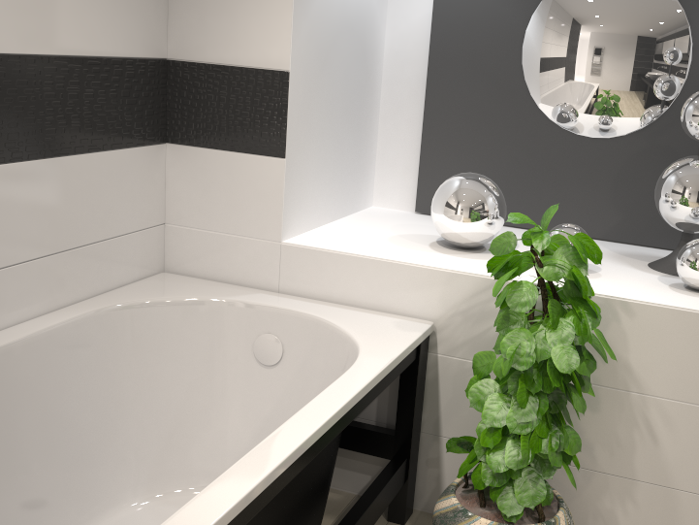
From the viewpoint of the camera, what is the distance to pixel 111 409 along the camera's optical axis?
2.69m

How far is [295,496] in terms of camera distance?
2140 mm

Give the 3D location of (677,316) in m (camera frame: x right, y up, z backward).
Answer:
(0.95, -0.16, -2.44)

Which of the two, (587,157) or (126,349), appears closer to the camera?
(126,349)

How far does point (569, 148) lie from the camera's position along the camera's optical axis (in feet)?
10.7

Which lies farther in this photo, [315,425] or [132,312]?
[132,312]

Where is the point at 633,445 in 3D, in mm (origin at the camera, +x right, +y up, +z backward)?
(864, -558, -2561)

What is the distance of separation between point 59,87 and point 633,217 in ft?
6.76

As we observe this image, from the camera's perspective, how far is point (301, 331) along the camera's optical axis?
8.97ft

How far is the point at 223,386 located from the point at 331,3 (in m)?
1.34

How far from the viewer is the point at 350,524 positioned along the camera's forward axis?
234 cm

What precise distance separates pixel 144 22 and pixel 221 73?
28 cm

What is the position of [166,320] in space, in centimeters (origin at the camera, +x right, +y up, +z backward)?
(-58, -19, -278)

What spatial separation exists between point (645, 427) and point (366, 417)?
0.91 m

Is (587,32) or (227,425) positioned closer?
(227,425)

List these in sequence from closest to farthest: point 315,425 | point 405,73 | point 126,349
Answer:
point 315,425, point 126,349, point 405,73

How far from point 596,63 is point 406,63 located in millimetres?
768

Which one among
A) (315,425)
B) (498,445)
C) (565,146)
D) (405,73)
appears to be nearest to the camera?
(315,425)

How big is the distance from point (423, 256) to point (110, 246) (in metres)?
1.00

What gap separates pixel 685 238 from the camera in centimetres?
285

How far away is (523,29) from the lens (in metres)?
3.24

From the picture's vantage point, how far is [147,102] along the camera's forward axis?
285 cm

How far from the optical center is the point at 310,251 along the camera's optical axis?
2851 millimetres
